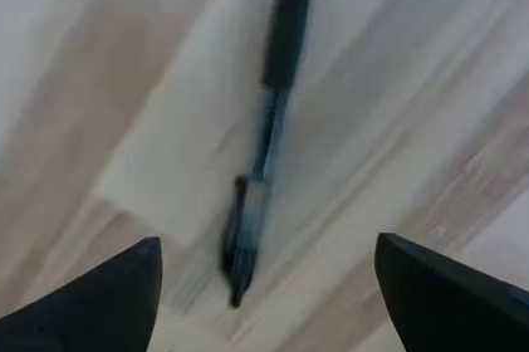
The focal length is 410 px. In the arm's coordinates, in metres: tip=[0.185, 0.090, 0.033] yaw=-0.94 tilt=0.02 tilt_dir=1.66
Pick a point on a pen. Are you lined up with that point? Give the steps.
Pen: pixel (261, 141)
Going straight down, the gripper lands at: (259, 193)
Error right in the picture ≈ 0.001 m
Error up in the picture ≈ 0.019 m
Picture right, in the arm's axes = (cos(yaw), sin(yaw)) = (cos(-0.94), sin(-0.94)) = (0.590, -0.808)
Picture up, in the arm's axes = (-sin(yaw), cos(yaw)) = (0.808, 0.590)
Move = error right × picture right + error up × picture up = 0.001 × (0.590, -0.808) + 0.019 × (0.808, 0.590) = (0.016, 0.010) m
New position = tip + move = (0.185, 0.090) + (0.016, 0.010) = (0.201, 0.100) m
Length of the move = √(0.016² + 0.010²) = 0.019 m
Lined up (within 0.02 m)? 0.019 < 0.02, so yes
